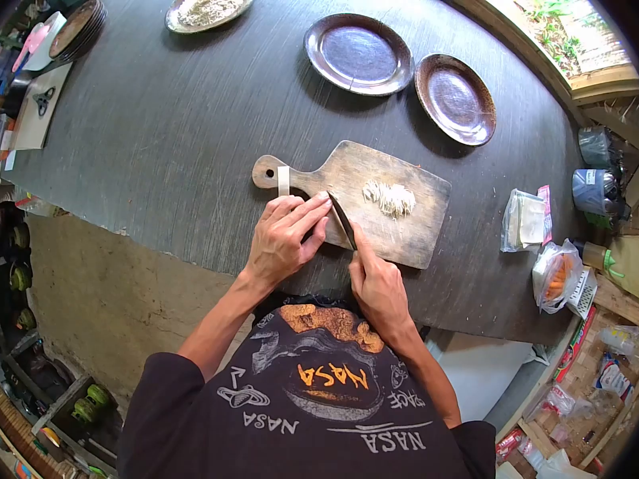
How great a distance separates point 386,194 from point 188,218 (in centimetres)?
31.6

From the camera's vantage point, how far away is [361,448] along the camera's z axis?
14.7 cm

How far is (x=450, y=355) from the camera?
0.578 metres

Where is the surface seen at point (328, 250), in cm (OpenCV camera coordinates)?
(1.4, 1.7, 38.8)

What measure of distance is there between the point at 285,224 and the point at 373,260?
0.127 metres

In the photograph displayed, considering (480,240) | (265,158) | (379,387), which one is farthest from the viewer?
(480,240)

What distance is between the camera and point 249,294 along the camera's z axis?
33.2 centimetres

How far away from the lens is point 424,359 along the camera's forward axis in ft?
1.061

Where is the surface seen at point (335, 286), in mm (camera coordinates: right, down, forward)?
(27, 77, 401)

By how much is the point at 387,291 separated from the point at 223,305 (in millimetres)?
237

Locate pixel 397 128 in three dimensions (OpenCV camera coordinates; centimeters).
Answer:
(13.5, -18.8, 37.2)

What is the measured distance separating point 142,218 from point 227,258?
0.175 metres

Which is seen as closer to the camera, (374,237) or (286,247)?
(286,247)

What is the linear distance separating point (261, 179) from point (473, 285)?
460 mm

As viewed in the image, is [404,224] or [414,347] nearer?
[414,347]

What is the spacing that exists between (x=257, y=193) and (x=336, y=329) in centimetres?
22.8

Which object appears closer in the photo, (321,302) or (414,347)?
(414,347)

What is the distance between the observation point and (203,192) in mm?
353

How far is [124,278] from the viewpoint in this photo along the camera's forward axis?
1.232 metres

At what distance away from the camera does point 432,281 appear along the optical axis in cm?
42.0

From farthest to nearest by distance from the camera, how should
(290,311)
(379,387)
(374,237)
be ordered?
(374,237) → (290,311) → (379,387)

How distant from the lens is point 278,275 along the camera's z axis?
333mm

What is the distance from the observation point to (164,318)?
132.2 cm
